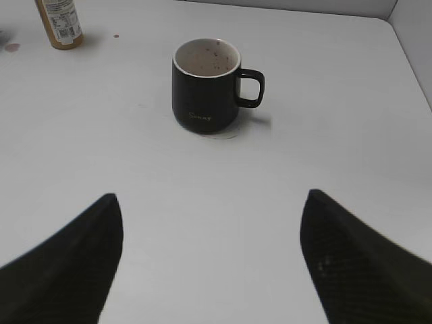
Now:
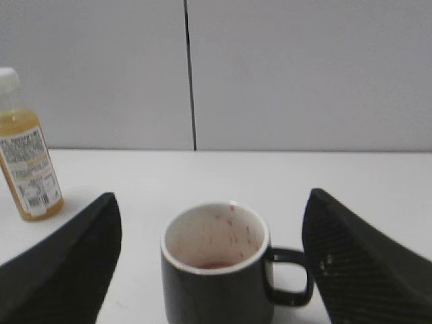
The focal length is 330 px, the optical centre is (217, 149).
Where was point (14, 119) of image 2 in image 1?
out of view
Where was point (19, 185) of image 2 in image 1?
[52, 17]
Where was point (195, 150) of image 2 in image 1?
[185, 1]
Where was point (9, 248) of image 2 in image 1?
[51, 65]
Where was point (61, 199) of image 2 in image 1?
[81, 34]
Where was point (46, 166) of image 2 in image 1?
[71, 2]
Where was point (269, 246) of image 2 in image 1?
[240, 67]
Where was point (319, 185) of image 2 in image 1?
[284, 39]
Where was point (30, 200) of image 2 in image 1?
[60, 30]
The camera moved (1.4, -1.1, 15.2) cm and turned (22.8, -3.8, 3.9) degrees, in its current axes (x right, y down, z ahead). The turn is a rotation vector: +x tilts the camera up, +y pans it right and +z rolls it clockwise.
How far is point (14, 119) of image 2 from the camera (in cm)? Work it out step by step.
Match in image 1: out of view, so can't triangulate
Depth by eye ≈ 35.2 cm
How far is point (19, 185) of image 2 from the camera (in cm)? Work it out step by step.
Match in image 1: (52, 17)
Lens distortion: small
Corrected for the turn = (52, 17) rotated by (-22.8, 3.8, -3.9) degrees = (85, 166)
Disparity in x = 85 − 19 = 66 px
Pixels from centre = 85 − 217 = -132 px
Depth = (focal length × move right − pixels from centre × move ahead) / disparity = (330 × 1.4 − (-132) × 15.2) / 66 = (462 − (-2006.4)) / 66 = 2468.4 / 66 = 37.4 cm
